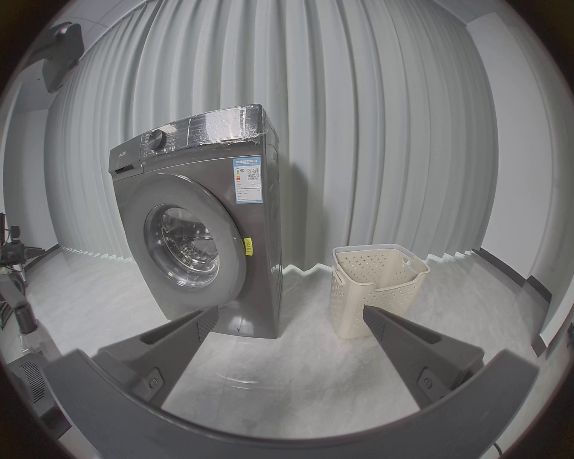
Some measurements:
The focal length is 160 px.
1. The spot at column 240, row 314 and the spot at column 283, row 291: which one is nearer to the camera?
the spot at column 240, row 314
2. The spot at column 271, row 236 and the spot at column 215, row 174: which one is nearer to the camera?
the spot at column 215, row 174
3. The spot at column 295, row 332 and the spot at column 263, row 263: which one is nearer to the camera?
the spot at column 263, row 263
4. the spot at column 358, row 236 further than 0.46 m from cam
yes
